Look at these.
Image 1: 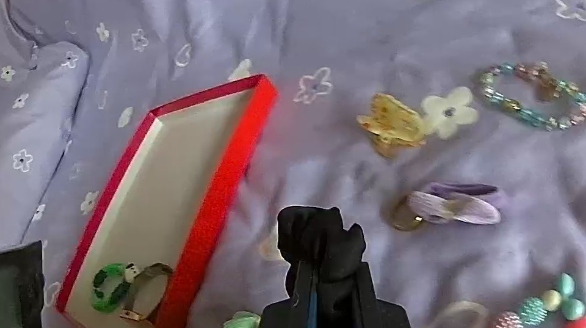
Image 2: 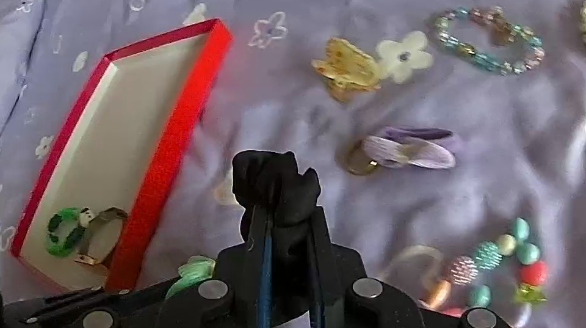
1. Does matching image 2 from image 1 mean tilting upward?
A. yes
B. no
B
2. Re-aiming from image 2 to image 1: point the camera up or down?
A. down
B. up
B
